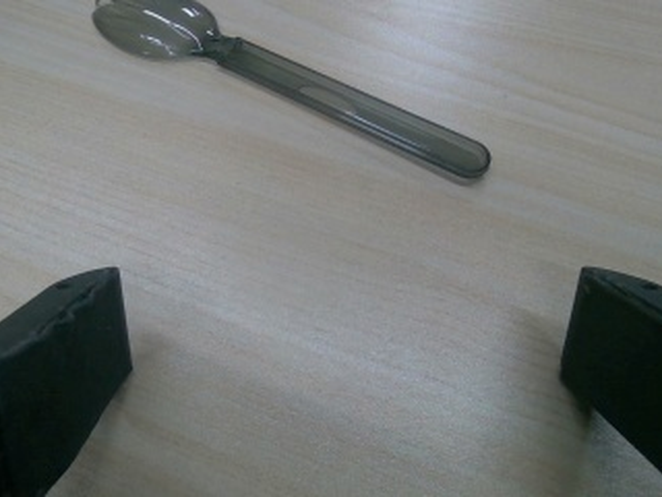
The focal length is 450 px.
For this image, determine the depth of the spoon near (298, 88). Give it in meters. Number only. 0.135
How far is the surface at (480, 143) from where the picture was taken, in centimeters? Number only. 13.1
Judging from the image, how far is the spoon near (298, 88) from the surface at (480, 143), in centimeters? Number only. 5.6
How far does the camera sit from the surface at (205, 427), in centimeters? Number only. 9.4
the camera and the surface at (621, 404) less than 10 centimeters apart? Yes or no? Yes
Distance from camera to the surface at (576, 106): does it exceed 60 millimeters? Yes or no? Yes
